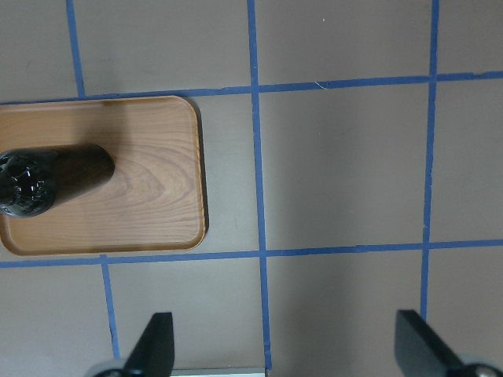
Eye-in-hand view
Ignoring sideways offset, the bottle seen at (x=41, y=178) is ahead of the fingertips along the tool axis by 21.0 cm.
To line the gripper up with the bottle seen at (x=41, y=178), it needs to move 22.7 cm to the left.
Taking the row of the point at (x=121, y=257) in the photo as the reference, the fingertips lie below it.
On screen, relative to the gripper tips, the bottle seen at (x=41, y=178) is higher.
